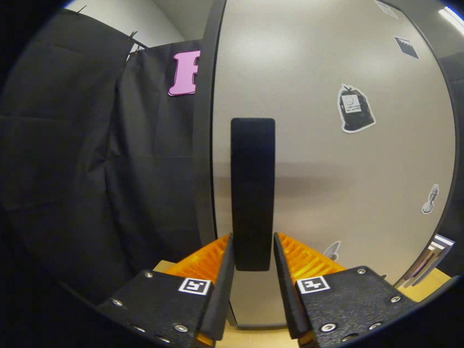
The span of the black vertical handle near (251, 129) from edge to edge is 26 mm.
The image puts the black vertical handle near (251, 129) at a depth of 105 mm.
